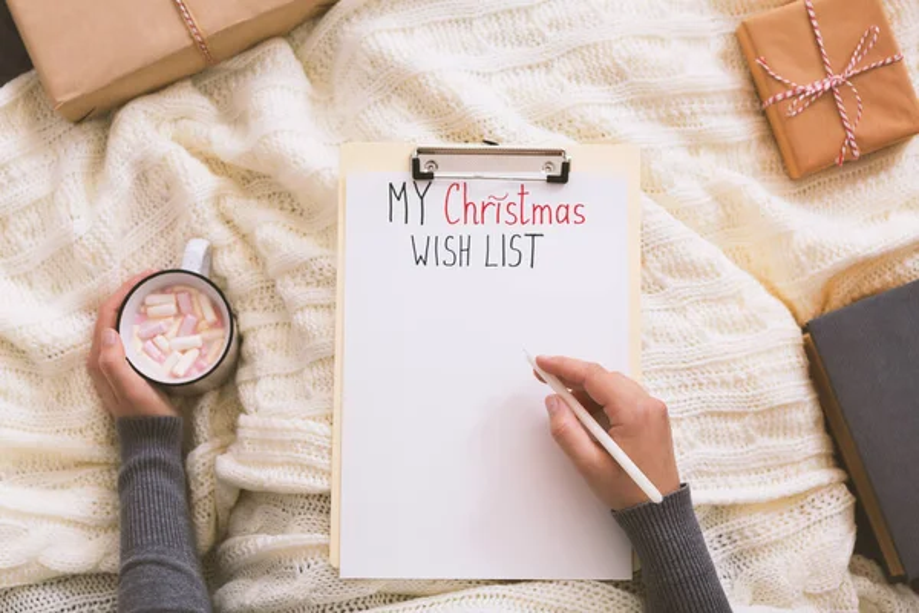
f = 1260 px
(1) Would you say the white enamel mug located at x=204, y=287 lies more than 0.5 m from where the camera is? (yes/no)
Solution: Yes.
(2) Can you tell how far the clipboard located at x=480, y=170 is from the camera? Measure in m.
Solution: 0.922 m.
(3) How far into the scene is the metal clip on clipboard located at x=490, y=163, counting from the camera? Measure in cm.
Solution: 92.0 cm.
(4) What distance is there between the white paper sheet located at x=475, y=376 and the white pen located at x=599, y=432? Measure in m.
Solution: 0.103 m.
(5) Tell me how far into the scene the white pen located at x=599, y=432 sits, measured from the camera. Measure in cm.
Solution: 86.2 cm.
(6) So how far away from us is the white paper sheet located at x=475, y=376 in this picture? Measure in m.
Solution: 0.910 m.
